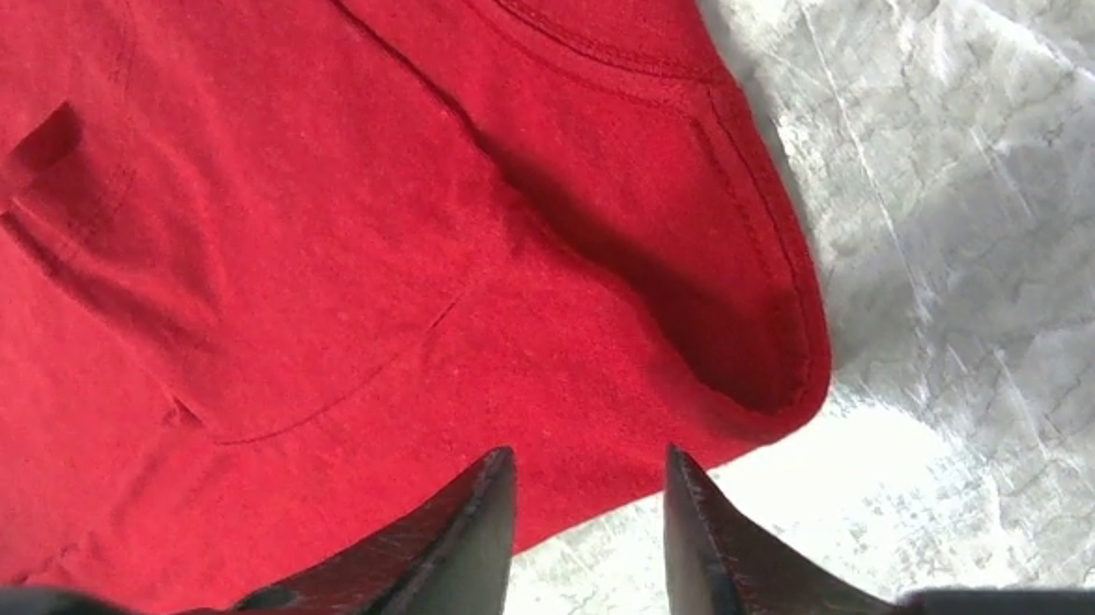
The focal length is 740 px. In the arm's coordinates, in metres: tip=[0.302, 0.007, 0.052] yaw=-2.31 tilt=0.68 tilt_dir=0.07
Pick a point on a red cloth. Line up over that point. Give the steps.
Red cloth: at (393, 202)
Spot straight below the gripper: (665, 401)
Error right in the picture ≈ -0.085 m
Error up in the picture ≈ 0.039 m
Picture right, in the arm's axes = (cos(yaw), sin(yaw)) = (cos(-2.31), sin(-2.31)) = (-0.674, -0.739)
Picture up, in the arm's axes = (-sin(yaw), cos(yaw)) = (0.739, -0.674)
Move = error right × picture right + error up × picture up = -0.085 × (-0.674, -0.739) + 0.039 × (0.739, -0.674) = (0.086, 0.037) m
Goal = tip + move = (0.302, 0.007) + (0.086, 0.037) = (0.388, 0.044) m
Distance to move = √(0.086² + 0.037²) = 0.094 m
Lined up before moving (within 0.02 m)? 0.094 ≥ 0.02, so no
